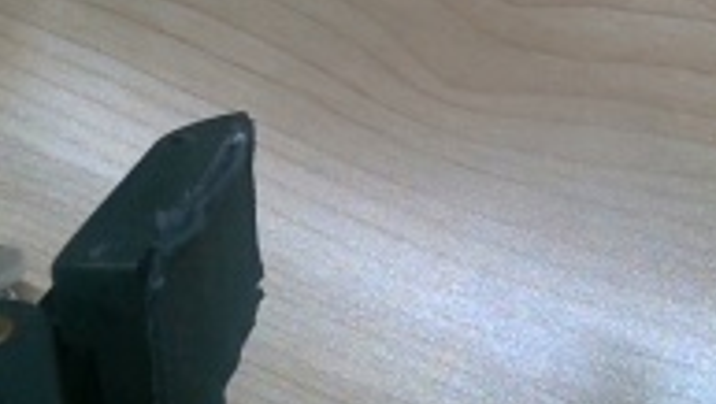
How far are the point at <87, 328> and the point at <165, 387> from each other? (in centimeters)
=> 0.9 cm
The point at <165, 387> or the point at <283, 138>: which one is farther away from the camera?
=> the point at <283, 138>
What's the depth to the point at <102, 379>? (in centimeters)
=> 7.3 cm
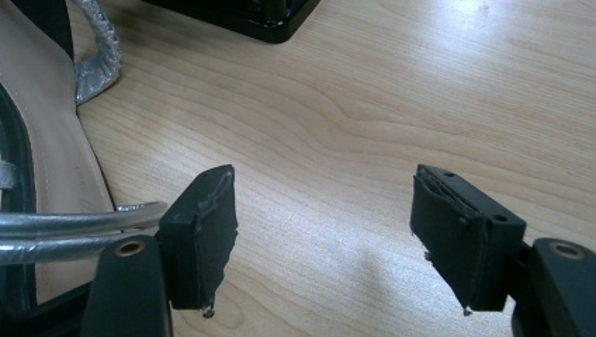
How far are the point at <87, 75> and the point at <246, 295> from each other? (in centimeters)
=> 17.4 cm
The point at <180, 86> or the point at <134, 277>: which one is farther away from the camera?
=> the point at <180, 86>
What's the depth to the point at <106, 66>? (in centimeters)
=> 19.6 cm
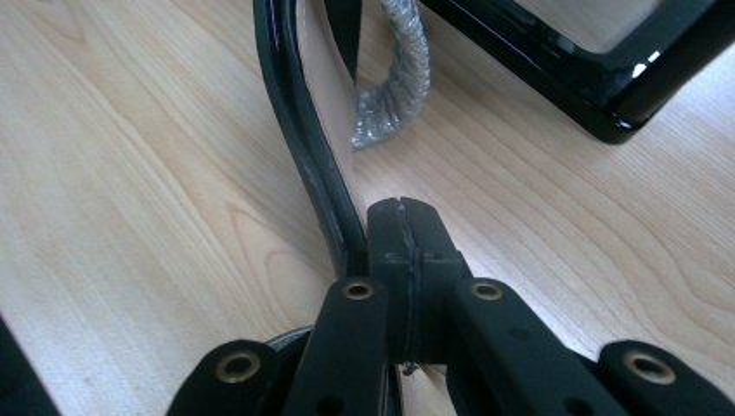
How far are the point at <23, 234> and the point at <595, 35> from each other? (in centimeters)
=> 31.7 cm
The point at <390, 231> or the point at <689, 165>: which one is farther away from the camera?
=> the point at <689, 165>
What's the depth to the point at <595, 35>? (in centimeters)
=> 21.8 cm
